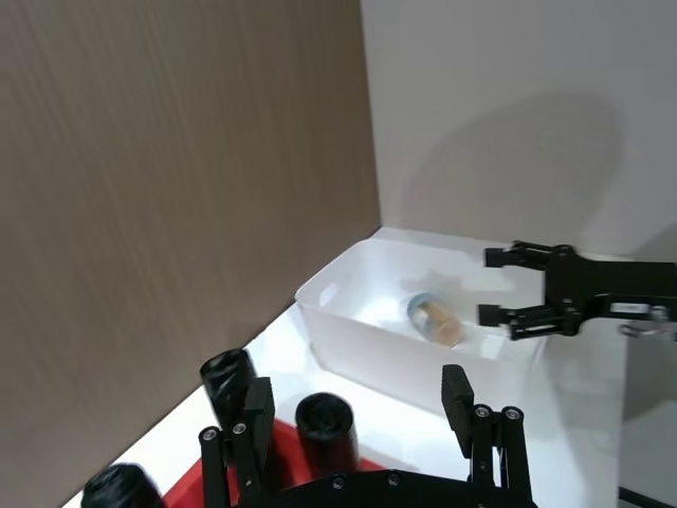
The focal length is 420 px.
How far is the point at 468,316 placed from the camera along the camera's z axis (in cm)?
62.5

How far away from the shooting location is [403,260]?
2.143 feet

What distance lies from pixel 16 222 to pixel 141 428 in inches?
11.47

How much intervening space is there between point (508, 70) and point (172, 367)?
2.315 ft

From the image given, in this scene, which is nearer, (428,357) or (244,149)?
(428,357)

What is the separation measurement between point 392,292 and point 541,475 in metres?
0.334

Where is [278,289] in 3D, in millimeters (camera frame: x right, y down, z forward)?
(-105, 70, 710)

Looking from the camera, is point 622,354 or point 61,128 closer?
point 61,128

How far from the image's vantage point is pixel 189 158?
0.523 meters

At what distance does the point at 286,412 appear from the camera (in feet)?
1.726

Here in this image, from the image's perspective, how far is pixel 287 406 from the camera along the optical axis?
53.3 centimetres

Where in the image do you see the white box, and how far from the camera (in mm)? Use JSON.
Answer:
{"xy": [360, 350], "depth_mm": 512}

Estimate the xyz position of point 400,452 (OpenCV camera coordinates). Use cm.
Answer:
(6.6, 22.5, 45.7)

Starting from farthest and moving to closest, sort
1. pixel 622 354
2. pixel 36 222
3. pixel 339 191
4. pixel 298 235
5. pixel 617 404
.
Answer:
pixel 339 191
pixel 298 235
pixel 622 354
pixel 617 404
pixel 36 222

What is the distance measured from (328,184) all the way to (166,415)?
0.466 meters

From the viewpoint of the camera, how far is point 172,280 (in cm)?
52.9

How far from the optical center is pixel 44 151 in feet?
1.279

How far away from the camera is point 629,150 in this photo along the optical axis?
66.8 cm
